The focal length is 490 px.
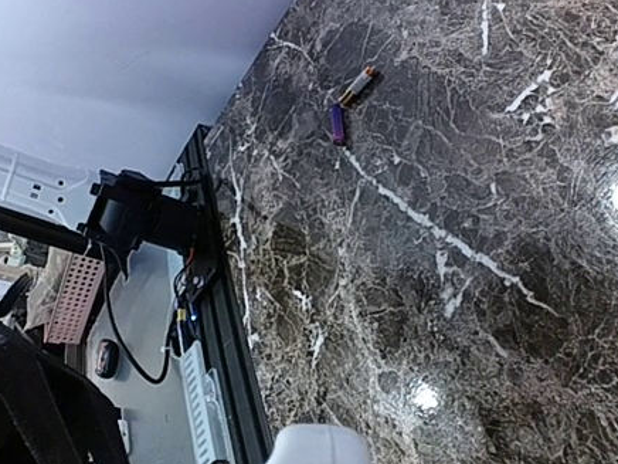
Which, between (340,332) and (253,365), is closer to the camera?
(340,332)

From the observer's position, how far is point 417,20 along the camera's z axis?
381 millimetres

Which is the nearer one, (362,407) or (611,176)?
(611,176)

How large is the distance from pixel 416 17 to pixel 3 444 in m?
0.408

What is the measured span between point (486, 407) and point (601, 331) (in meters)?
0.074

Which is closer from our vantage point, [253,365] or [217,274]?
[253,365]

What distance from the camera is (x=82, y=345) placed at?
3.224 ft

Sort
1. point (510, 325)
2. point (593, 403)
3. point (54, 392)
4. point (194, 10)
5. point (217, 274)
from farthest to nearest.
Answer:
point (194, 10)
point (217, 274)
point (510, 325)
point (593, 403)
point (54, 392)

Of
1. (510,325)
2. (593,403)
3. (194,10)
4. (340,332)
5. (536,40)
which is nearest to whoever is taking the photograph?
(593,403)

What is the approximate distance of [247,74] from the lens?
2.128ft

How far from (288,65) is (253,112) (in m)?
0.078

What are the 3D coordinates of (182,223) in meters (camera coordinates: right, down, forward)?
(-0.152, -0.010, 0.569)

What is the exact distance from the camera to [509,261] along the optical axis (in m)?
0.256

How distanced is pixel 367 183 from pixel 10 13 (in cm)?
54.1

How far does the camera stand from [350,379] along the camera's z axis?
1.072 feet

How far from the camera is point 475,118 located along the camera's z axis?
11.95 inches

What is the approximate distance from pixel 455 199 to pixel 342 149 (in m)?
0.142

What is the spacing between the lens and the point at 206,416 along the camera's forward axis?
0.462m

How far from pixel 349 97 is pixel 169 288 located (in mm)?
367

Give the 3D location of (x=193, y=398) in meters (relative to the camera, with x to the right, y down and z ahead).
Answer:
(-0.123, 0.179, 0.493)

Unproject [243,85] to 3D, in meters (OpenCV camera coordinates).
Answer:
(-0.090, -0.202, 0.647)

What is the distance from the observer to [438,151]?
0.323 m

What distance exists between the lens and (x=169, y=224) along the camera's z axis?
55.8 cm
